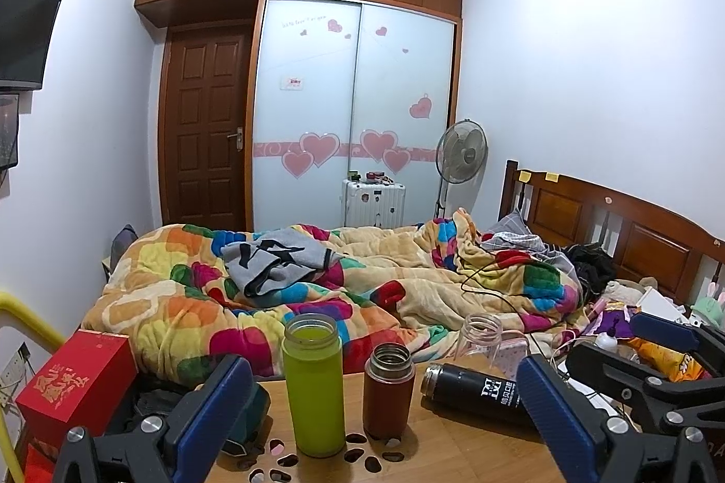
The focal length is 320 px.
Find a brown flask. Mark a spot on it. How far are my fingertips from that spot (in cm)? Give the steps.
Where the fingertips would meet: pixel (384, 350), depth ≈ 13.1 cm
Brown flask: pixel (388, 390), depth ≈ 34.6 cm
Ahead = object depth - fingertip depth = 34.6 - 13.1 = 21.5 cm
Right of the fingertips ≈ 0.5 cm
Down from the fingertips ≈ 10.7 cm
Total distance = √(ahead² + right² + down²) = √(21.5² + 0.5² + 10.7²) = 24.0 cm
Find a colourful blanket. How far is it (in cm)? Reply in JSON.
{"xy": [333, 289], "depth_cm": 86.6}
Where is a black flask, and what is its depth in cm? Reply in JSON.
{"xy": [476, 393], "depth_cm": 40.7}
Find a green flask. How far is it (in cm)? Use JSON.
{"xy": [315, 385], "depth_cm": 30.2}
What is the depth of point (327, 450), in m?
0.341
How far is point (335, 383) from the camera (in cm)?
31.3
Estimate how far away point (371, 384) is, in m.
0.352
